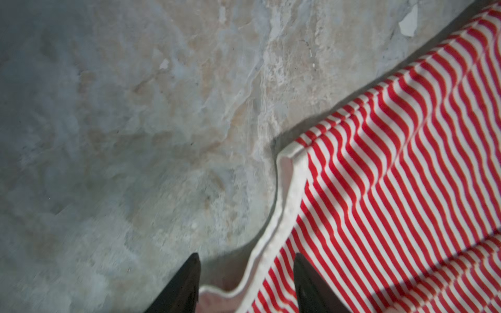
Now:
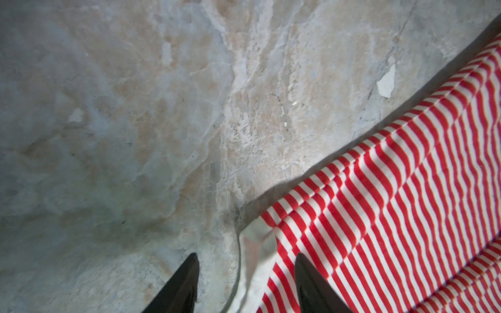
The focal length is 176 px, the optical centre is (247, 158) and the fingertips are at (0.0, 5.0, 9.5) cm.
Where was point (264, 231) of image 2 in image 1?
[297, 150]
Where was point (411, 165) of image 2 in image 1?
[437, 94]
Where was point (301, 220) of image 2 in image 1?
[329, 142]
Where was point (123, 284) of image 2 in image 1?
[190, 193]
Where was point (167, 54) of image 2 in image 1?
[223, 15]
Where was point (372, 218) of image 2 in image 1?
[398, 146]
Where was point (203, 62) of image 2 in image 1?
[247, 19]
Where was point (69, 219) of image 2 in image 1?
[158, 139]
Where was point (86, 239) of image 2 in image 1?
[167, 155]
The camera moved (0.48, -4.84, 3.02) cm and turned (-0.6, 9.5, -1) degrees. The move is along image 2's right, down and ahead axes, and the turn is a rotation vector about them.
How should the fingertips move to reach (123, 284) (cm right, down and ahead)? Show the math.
In image 1: (190, 193)
Lens distortion: small
Corrected for the turn = (190, 193) rotated by (0.6, -9.5, 1) degrees = (155, 192)
Shift in y = 192 - 284 = -92 px
Pixels from centre = 192 - 158 = 34 px
Depth = (focal length × move down - pixels from centre × move ahead) / shift = (176 × (-4.84) - 34 × 3.02) / (-92) = (-851.84 - 102.68) / (-92) = -954.52 / (-92) = 10.4 cm
Right of the camera ≈ -7.4 cm
Down from the camera ≈ 7.0 cm
From the fingertips = (right, down, depth) - fingertips = (-7.4, 7.0, 10.4) - (0.0, 5.0, 9.5) = (-7.4, 2.0, 0.9) cm
Between the fingers? no
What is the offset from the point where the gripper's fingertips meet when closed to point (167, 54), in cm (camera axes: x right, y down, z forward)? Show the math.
In image 1: (223, 15)
Lens distortion: small, but non-square pixels can throw off triangulation
Depth by eye ≈ 9.1 cm
Right of the camera ≈ -4.2 cm
Down from the camera ≈ -5.1 cm
From the fingertips = (right, down, depth) - fingertips = (-4.2, -5.1, 9.1) - (0.0, 5.0, 9.5) = (-4.2, -10.1, -0.4) cm
Between the fingers? no
